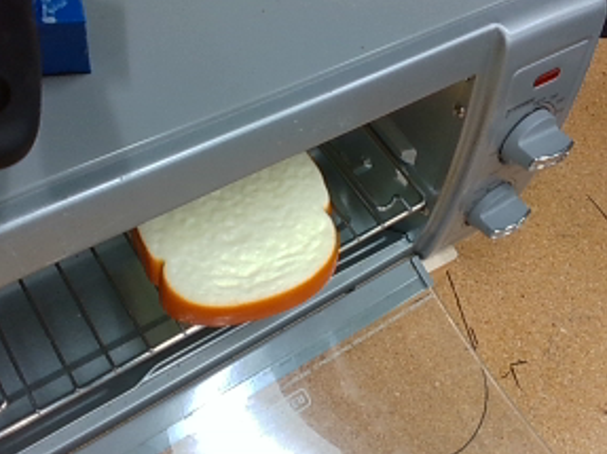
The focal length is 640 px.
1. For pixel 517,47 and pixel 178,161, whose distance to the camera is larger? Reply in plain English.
Of pixel 517,47 and pixel 178,161, the more distant from the viewpoint is pixel 517,47.
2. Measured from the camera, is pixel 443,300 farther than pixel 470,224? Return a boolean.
true
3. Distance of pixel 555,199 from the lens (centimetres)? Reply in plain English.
Pixel 555,199 is at a depth of 57.1 cm.
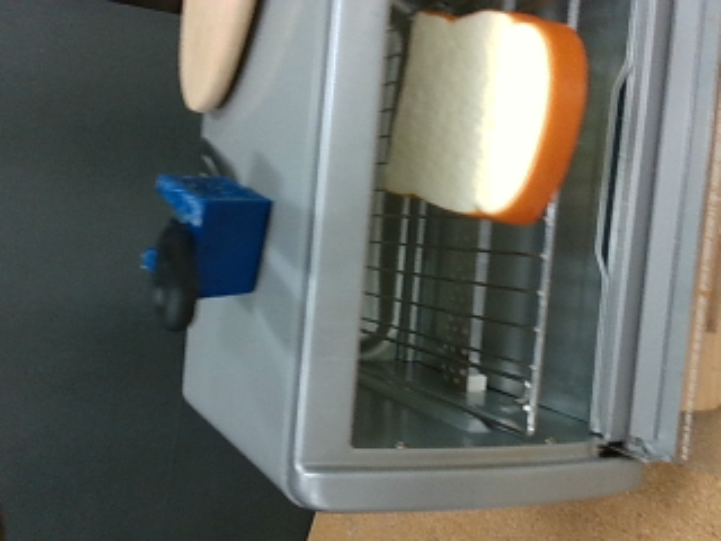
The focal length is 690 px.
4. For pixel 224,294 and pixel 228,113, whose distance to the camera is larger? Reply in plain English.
Of pixel 224,294 and pixel 228,113, the more distant from the viewpoint is pixel 228,113.
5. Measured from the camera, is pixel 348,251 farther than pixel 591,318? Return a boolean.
false
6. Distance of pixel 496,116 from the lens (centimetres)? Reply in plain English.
Pixel 496,116 is at a depth of 33.5 cm.
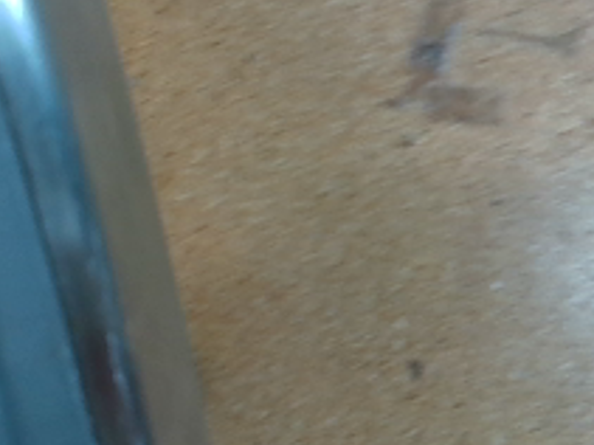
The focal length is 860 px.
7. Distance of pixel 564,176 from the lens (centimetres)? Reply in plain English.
Pixel 564,176 is at a depth of 26.4 cm.
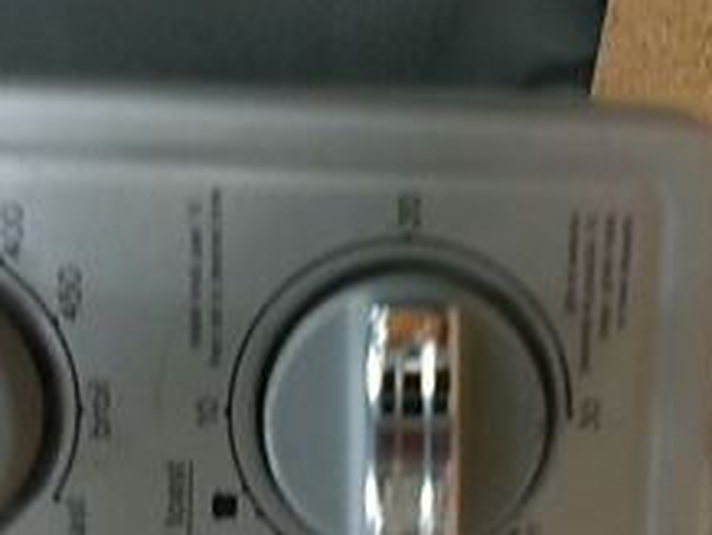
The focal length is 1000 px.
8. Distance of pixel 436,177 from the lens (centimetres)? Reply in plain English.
Pixel 436,177 is at a depth of 12.3 cm.
